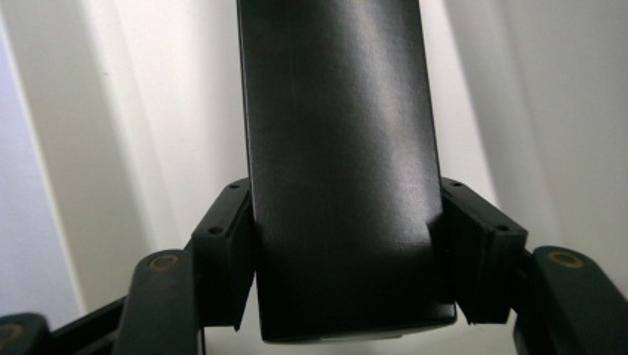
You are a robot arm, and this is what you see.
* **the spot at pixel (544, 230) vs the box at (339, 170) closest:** the box at (339, 170)
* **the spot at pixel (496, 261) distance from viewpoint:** 2.7 inches
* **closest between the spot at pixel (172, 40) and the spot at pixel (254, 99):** the spot at pixel (254, 99)
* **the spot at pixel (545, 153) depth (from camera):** 5.9 inches
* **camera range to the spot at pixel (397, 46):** 3.3 inches
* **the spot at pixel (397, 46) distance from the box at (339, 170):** 1.4 inches
